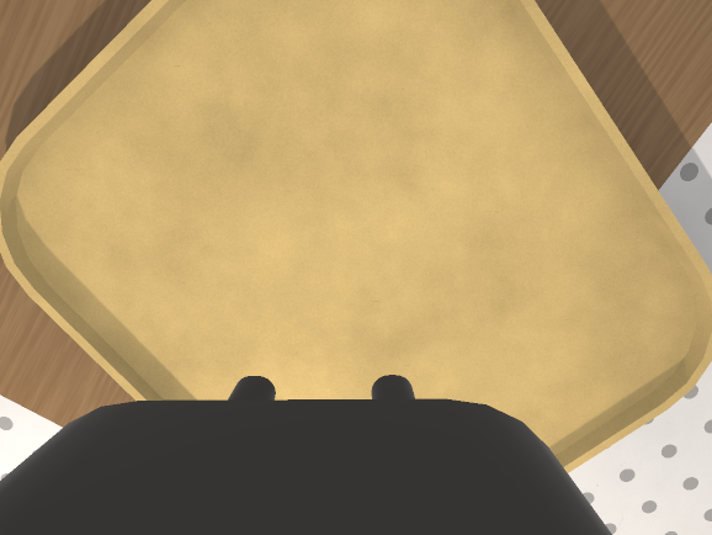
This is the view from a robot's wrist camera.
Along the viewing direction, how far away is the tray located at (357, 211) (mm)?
205 mm
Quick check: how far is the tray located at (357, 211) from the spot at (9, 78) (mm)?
163 mm
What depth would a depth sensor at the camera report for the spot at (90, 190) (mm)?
203 mm
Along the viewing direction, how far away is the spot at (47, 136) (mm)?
196 mm
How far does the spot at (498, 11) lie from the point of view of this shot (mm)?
188 mm
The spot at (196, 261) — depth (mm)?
210 mm
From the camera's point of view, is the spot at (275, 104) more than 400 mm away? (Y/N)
N
